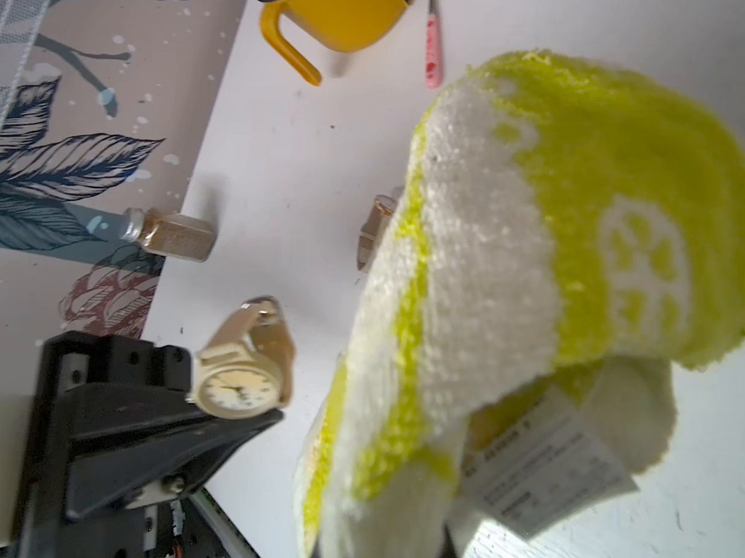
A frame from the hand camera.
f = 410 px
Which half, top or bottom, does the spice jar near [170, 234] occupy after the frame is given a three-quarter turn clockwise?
bottom
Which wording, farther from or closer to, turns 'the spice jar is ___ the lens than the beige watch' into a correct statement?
farther from
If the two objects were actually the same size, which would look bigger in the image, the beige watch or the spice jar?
the beige watch
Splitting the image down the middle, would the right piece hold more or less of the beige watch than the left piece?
less
